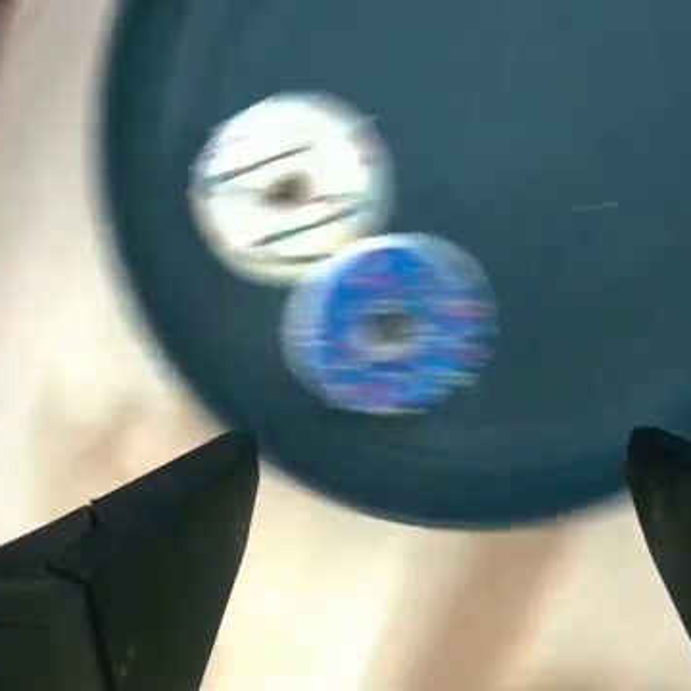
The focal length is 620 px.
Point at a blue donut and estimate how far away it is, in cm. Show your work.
Pixel: (390, 317)
Edges: (389, 237), (389, 413)
Apparent span = 413 − 237 = 176 px
True span ≈ 4.4 cm
Distance = focal length × true span / apparent span = 620 × 4.4 / 176 = 15.5 cm
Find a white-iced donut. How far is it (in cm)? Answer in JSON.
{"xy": [292, 171], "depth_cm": 14.9}
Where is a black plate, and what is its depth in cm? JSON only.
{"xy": [615, 133], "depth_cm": 16.0}
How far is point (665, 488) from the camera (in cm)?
9.4
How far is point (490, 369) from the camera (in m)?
0.17
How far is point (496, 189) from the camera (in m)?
0.16
